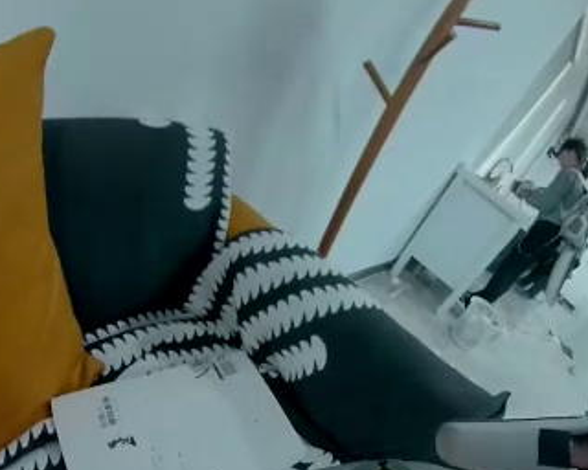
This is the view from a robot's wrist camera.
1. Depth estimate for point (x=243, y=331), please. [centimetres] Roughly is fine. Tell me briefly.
I'd say 41 cm.
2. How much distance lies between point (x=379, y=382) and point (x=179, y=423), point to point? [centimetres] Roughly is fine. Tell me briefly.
Somewhere around 25 cm.
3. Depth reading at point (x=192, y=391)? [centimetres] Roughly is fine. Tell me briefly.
That's 32 cm.
